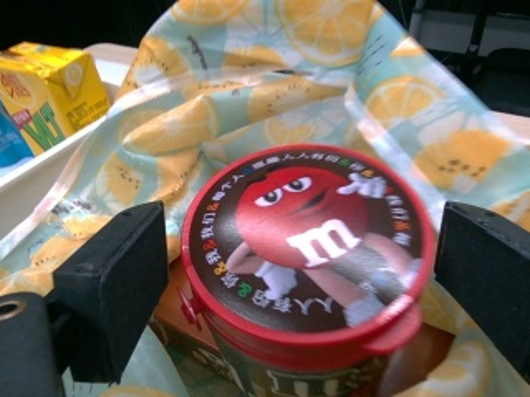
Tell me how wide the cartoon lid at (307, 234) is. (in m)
0.058m
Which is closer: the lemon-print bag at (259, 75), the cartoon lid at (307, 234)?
The cartoon lid
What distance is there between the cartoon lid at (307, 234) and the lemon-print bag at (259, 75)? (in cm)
11.0cm
